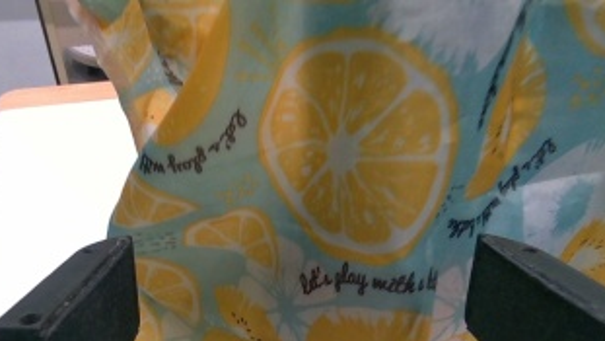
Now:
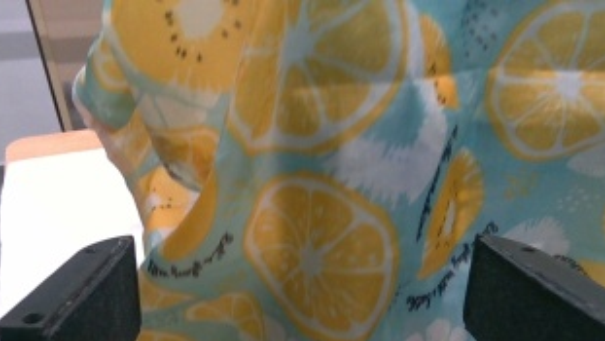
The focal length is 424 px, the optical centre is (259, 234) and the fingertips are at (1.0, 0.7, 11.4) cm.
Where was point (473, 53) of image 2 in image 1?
out of view
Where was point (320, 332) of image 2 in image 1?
[348, 248]
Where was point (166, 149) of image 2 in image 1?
[165, 35]
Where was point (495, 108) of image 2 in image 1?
out of view
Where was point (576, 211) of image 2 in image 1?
out of view
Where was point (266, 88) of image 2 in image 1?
out of view
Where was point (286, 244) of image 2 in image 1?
[312, 139]
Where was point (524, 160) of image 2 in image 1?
[600, 56]
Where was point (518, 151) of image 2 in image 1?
[594, 42]
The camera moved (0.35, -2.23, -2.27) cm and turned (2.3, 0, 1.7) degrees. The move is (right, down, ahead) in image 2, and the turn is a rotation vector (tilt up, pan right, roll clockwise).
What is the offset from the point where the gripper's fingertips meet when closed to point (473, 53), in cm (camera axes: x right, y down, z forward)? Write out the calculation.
Match in image 1: out of view, so can't triangulate
Depth ≈ 12.5 cm
Right of the camera = (x - centre x) · depth / focal length = (473 - 259) · 12.5 / 424 = 6.3 cm
Down from the camera = (y - centre y) · depth / focal length = (53 - 234) · 12.5 / 424 = -5.3 cm
From the fingertips = (right, down, depth) - fingertips = (6.3, -5.3, 12.5) - (1.0, 0.7, 11.4) = (5.3, -6.0, 1.1) cm
Between the fingers? no
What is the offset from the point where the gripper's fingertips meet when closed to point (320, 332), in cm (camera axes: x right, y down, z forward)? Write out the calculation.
Match in image 1: (348, 248)
Lens distortion: small
With the camera's turn undone = (348, 248) rotated by (-2.3, 0, -1.7) degrees = (349, 262)
Shift in y = 262 - 332 = -70 px
Pixels from centre = 262 - 234 = 28 px
Depth = (focal length · move down - pixels from centre · move ahead) / shift = (424 · (-2.23) - 28 · (-2.27)) / (-70) = (-945.52 - (-63.56)) / (-70) = -881.96 / (-70) = 12.6 cm
Right of the camera = (x - centre x) · depth / focal length = (320 - 259) · 12.6 / 424 = 1.8 cm
Down from the camera = (y - centre y) · depth / focal length = (332 - 234) · 12.6 / 424 = 2.9 cm
From the fingertips = (right, down, depth) - fingertips = (1.8, 2.9, 12.6) - (1.0, 0.7, 11.4) = (0.8, 2.2, 1.2) cm
Between the fingers? no
